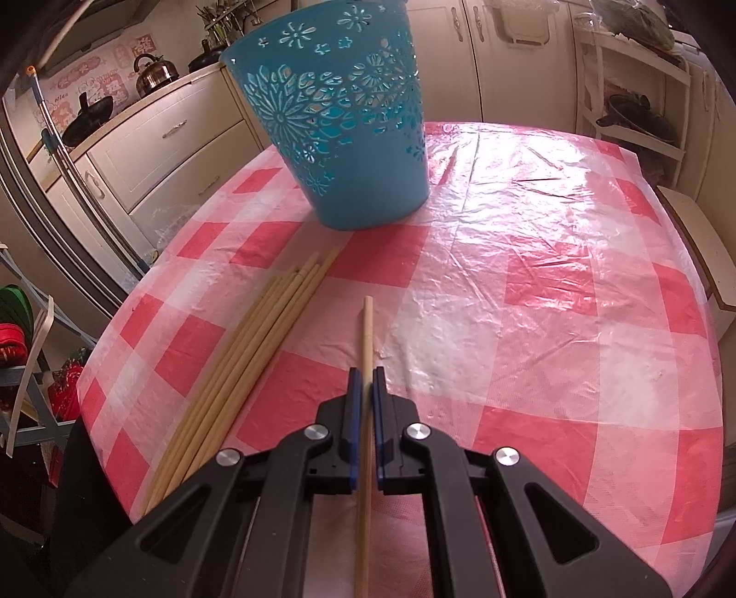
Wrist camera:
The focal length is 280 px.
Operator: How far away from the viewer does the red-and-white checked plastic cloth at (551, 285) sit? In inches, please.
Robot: Roughly 5 in from the viewpoint.
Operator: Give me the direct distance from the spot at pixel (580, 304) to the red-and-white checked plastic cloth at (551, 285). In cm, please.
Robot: That's roughly 2 cm.
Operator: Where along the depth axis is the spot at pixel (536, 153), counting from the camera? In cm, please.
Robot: Roughly 21 cm.
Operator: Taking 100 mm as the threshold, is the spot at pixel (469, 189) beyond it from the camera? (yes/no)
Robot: yes
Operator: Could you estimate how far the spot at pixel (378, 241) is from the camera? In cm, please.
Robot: The depth is 19 cm.
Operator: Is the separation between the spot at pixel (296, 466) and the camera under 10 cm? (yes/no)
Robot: yes
